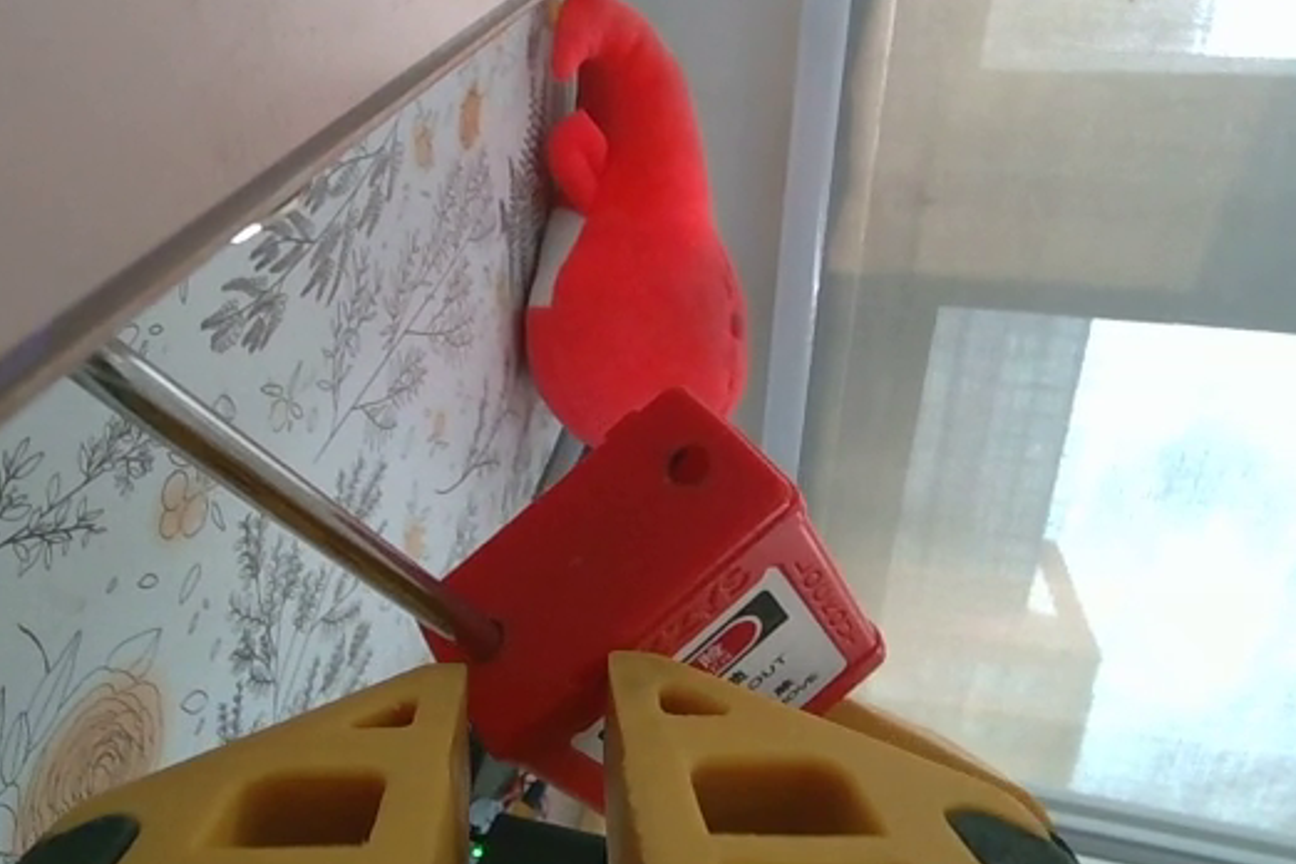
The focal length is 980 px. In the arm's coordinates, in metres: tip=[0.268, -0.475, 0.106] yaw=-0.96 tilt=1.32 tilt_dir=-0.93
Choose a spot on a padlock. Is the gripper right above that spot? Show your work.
Padlock: at (674, 549)
Where the gripper would land: (537, 709)
Error right in the picture ≈ 0.009 m
Error up in the picture ≈ 0.014 m
Picture right, in the arm's axes = (cos(yaw), sin(yaw)) = (cos(-0.96), sin(-0.96)) = (0.574, -0.819)
Picture up, in the arm's axes = (-sin(yaw), cos(yaw)) = (0.819, 0.574)
Move = error right × picture right + error up × picture up = 0.009 × (0.574, -0.819) + 0.014 × (0.819, 0.574) = (0.017, 0.001) m
New position = tip + move = (0.268, -0.475) + (0.017, 0.001) = (0.285, -0.474) m
Length of the move = √(0.017² + 0.001²) = 0.017 m
Lined up (within 0.02 m)? 0.017 < 0.02, so yes
